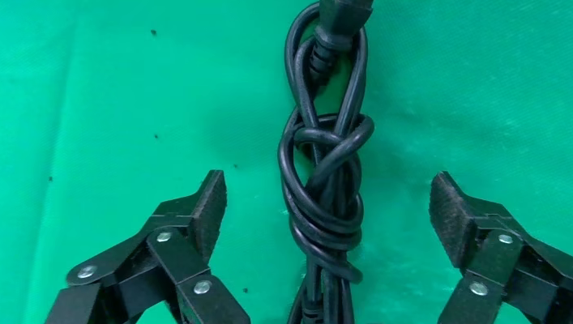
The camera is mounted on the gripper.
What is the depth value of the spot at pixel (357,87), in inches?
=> 6.1 inches.
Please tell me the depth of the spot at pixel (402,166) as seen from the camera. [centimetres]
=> 18.3 centimetres.
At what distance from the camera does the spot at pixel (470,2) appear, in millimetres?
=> 162 millimetres.
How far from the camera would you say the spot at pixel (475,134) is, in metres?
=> 0.173 metres.
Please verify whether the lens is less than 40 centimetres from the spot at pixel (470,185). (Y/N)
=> Y.
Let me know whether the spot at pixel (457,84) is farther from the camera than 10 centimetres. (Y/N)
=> Y.
